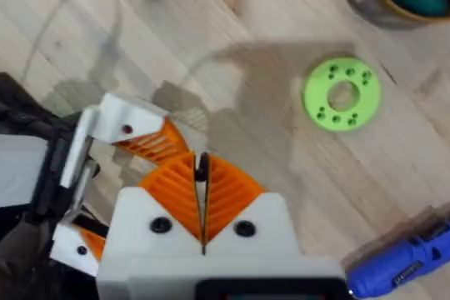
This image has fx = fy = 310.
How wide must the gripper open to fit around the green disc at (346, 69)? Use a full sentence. Width-wise, the green disc at (346, 69) comes in at 8.8 cm.
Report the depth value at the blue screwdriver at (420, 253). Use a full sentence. In this image, the depth of the blue screwdriver at (420, 253) is roughly 38.8 cm.
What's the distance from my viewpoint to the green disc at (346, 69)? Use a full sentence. In this image, the depth of the green disc at (346, 69) is roughly 36.0 cm.
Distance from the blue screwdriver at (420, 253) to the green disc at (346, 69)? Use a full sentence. The direct distance between the green disc at (346, 69) and the blue screwdriver at (420, 253) works out to 25.4 cm.
